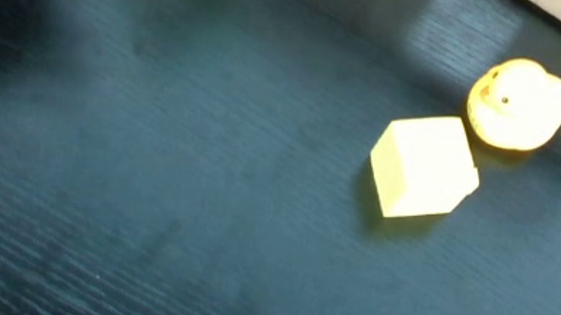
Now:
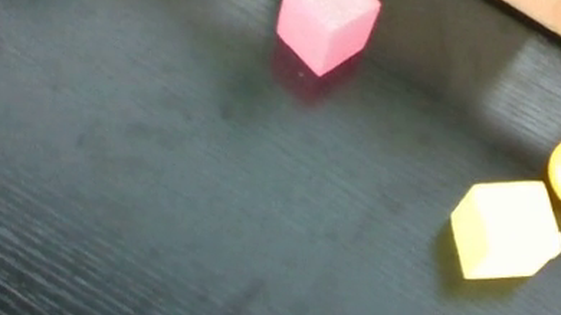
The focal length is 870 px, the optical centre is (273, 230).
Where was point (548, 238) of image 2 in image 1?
[465, 174]
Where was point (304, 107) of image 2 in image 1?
[219, 42]
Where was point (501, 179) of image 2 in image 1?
[419, 115]
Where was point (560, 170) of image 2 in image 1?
[478, 106]
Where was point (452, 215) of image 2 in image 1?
[371, 152]
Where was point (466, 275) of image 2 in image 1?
[385, 213]
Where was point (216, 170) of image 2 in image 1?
[127, 108]
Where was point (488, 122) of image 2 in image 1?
[408, 58]
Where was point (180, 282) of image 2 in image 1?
[90, 225]
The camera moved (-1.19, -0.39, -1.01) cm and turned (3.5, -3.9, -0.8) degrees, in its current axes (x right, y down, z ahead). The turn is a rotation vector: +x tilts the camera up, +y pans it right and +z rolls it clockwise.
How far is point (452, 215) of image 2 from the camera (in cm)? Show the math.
Same point in image 1: (371, 152)
Lens distortion: small
With the camera's turn undone = (371, 152) rotated by (-3.5, 3.9, 0.8) degrees = (432, 207)
Disparity in x = 432 - 452 = -20 px
Pixels from centre = 432 - 273 = 159 px
Depth = (focal length · move right - pixels from centre · move ahead) / disparity = (870 · (-1.19) - 159 · (-1.01)) / (-20) = (-1035.3 - (-160.59)) / (-20) = -874.71 / (-20) = 43.7 cm
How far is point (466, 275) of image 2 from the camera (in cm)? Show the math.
Same point in image 1: (385, 213)
Lens distortion: small
With the camera's turn undone = (385, 213) rotated by (-3.5, 3.9, 0.8) degrees = (446, 268)
Disparity in x = 446 - 466 = -20 px
Pixels from centre = 446 - 273 = 173 px
Depth = (focal length · move right - pixels from centre · move ahead) / disparity = (870 · (-1.19) - 173 · (-1.01)) / (-20) = (-1035.3 - (-174.73)) / (-20) = -860.57 / (-20) = 43.0 cm
